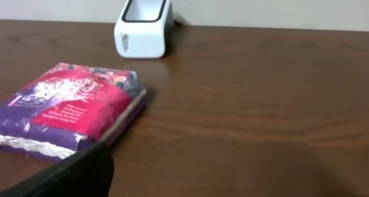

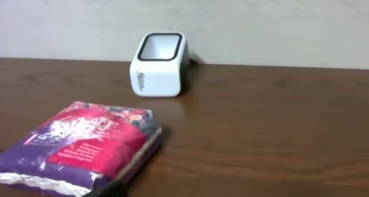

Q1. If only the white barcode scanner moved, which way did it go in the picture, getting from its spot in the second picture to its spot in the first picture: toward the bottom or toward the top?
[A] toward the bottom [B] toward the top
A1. B

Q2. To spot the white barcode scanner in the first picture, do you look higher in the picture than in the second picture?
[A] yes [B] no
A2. A

